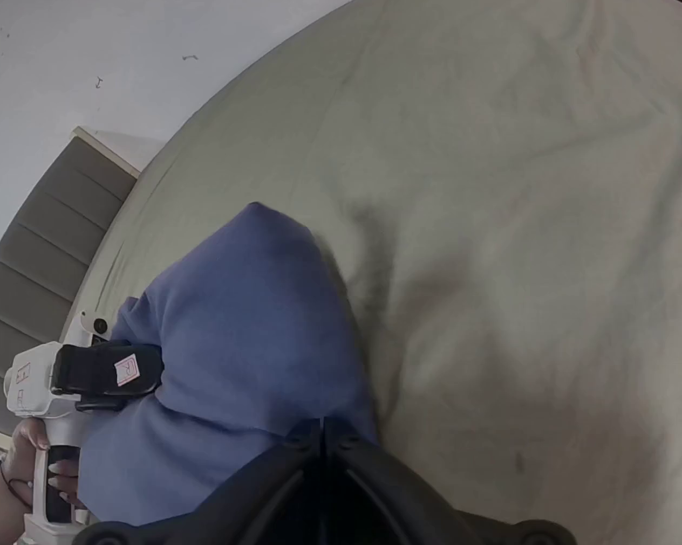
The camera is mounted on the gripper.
Prompt: I'd like the distance from the camera to pixel (432, 516).
Response: 5.1 cm

Prompt: What's nearer the camera in this picture, pixel (232, 202) or pixel (520, 110)?
Response: Pixel (520, 110)

Prompt: which one is more distant pixel (551, 197) or pixel (176, 247)
Response: Pixel (176, 247)

Prompt: How far is pixel (318, 145) from where the picture was taken?
Response: 21.1 cm

Prompt: Is pixel (372, 300) more than 8.5 cm from where the picture was taken?
Response: Yep

